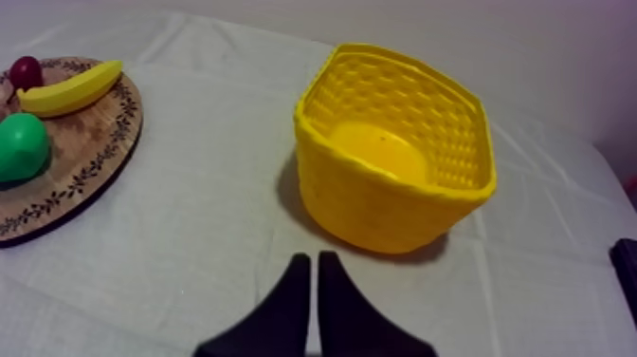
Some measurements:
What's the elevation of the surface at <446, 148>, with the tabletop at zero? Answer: roughly 4.2 centimeters
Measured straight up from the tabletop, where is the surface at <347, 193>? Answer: roughly 6.9 centimeters
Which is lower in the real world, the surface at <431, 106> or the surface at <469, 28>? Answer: the surface at <431, 106>
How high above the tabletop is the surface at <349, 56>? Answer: roughly 9.4 centimeters
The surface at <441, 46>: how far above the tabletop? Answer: roughly 6.5 centimeters
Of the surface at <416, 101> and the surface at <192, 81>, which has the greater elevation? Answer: the surface at <416, 101>
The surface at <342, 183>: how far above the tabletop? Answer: roughly 7.6 centimeters
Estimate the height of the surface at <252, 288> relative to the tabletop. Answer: roughly 0.0 centimeters
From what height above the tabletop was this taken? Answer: roughly 26.7 centimeters
